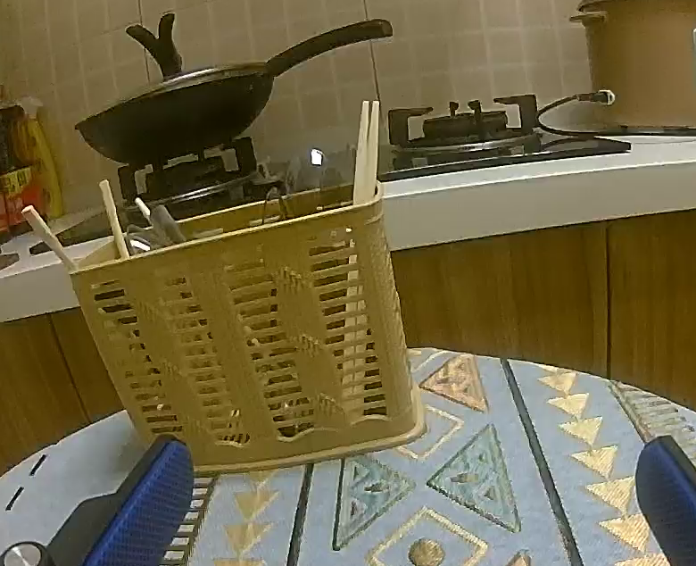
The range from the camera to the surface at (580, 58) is 981 millimeters.
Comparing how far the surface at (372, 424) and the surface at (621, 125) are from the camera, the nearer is the surface at (372, 424).
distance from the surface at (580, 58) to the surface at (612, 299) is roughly 686 millimeters
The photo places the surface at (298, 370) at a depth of 302 millimeters.
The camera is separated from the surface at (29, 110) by 982 millimeters.
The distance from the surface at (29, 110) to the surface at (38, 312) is 690 millimeters.
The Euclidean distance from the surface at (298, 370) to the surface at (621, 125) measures 705 millimeters.
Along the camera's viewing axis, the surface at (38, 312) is 529 millimeters out.
